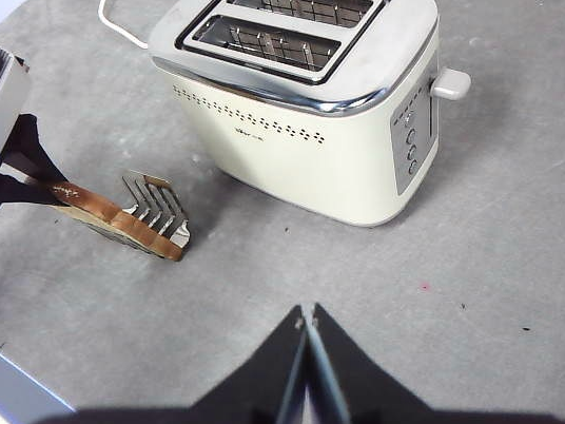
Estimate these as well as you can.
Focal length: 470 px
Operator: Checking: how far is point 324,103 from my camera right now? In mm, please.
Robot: 343
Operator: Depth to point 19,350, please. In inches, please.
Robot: 20.1
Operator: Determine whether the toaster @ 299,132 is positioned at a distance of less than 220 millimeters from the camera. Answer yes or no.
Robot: no
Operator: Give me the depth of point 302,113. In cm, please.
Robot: 35.5
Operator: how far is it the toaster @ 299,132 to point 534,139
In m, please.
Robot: 0.272
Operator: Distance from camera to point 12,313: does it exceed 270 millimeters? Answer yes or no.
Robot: yes
